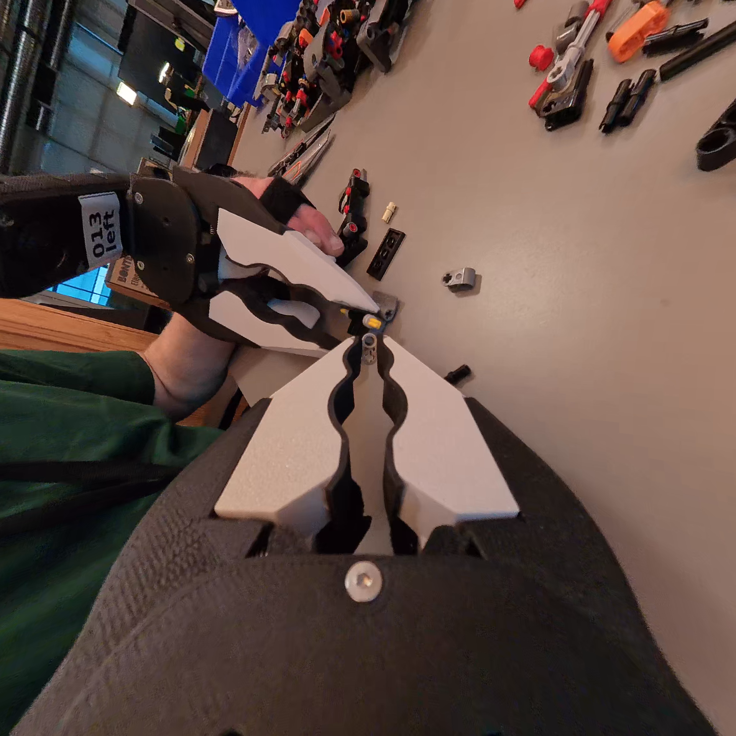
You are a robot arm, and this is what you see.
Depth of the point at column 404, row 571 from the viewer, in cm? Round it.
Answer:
5
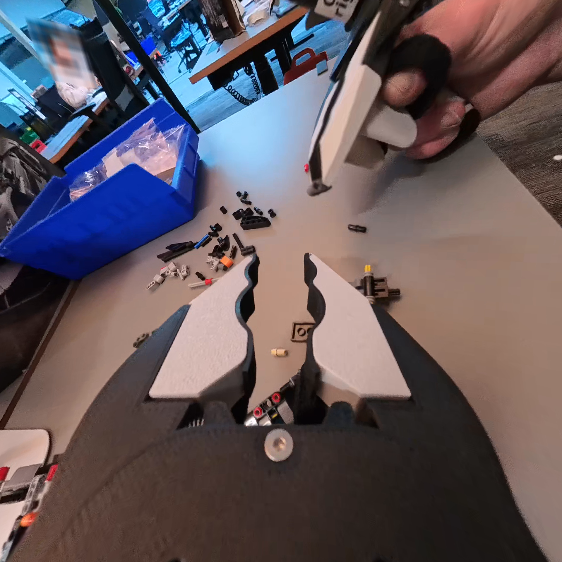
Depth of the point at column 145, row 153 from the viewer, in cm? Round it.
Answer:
41
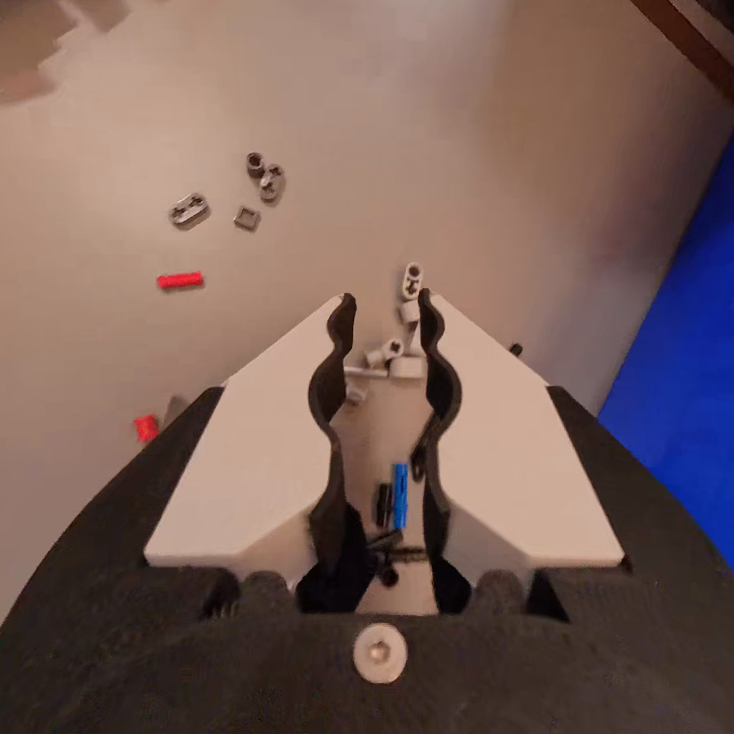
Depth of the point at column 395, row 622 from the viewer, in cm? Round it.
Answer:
5
